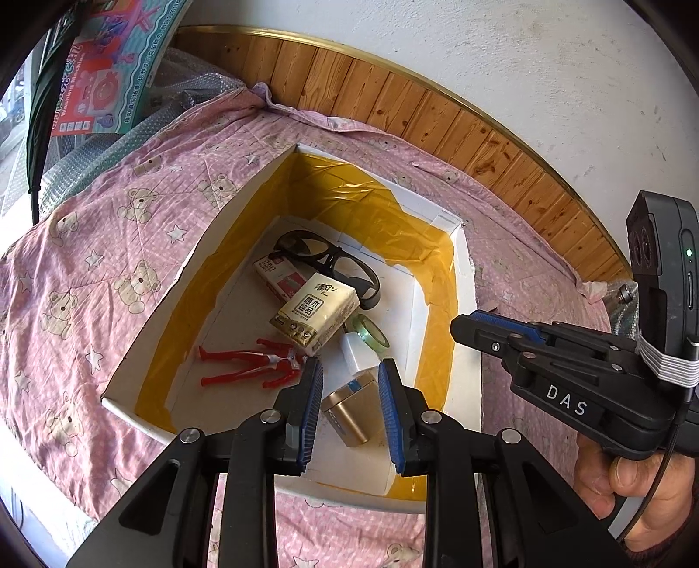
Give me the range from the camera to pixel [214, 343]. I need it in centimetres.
23.9 centimetres
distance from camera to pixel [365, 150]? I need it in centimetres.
55.4 centimetres
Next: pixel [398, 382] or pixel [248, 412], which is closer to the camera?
pixel [398, 382]
